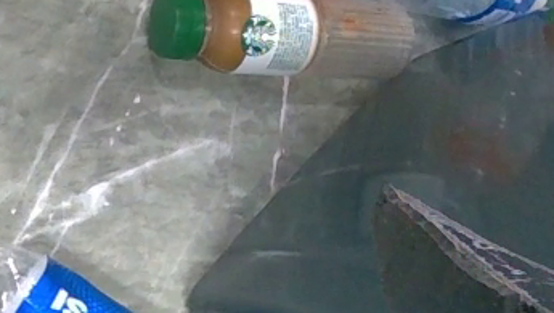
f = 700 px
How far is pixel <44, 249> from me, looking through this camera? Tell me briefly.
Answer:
About 362 mm.
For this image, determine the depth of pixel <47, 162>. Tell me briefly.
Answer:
366 mm or so.
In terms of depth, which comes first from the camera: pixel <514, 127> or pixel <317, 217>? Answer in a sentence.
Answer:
Pixel <514, 127> is in front.
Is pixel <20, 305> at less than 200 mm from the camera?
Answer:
Nope.
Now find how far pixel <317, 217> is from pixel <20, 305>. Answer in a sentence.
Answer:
I get 156 mm.
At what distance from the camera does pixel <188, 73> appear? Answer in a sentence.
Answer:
The depth is 420 mm.
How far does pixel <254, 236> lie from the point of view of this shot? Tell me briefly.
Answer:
Maybe 411 mm.
